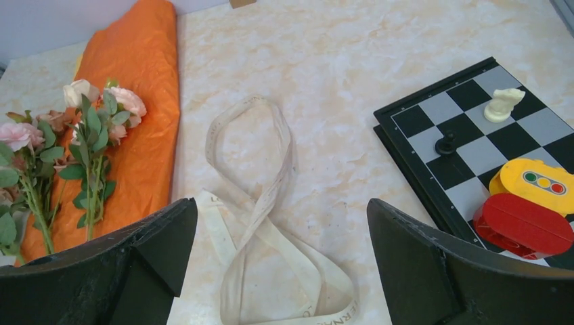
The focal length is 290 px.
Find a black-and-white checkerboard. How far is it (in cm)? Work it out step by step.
Pixel: (449, 179)
Opposite edges: (427, 209), (530, 93)
Size in the image = √((530 − 427)² + (209 − 93)²) = 155 px
True size ≈ 17.1 cm
Depth = focal length × true size / size in the image = 290 × 17.1 / 155 = 32.0 cm
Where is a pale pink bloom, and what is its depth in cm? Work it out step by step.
Pixel: (20, 135)
Opposite edges: (22, 123), (22, 147)
Size in the image = 147 − 123 = 24 px
True size ≈ 4.2 cm
Depth = focal length × true size / size in the image = 290 × 4.2 / 24 = 50.8 cm
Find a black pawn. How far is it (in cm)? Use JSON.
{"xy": [445, 148], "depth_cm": 31.3}
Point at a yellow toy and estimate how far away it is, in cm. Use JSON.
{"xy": [541, 183], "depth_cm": 24.9}
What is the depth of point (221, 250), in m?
0.37
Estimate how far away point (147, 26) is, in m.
0.57
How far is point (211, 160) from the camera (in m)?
0.43
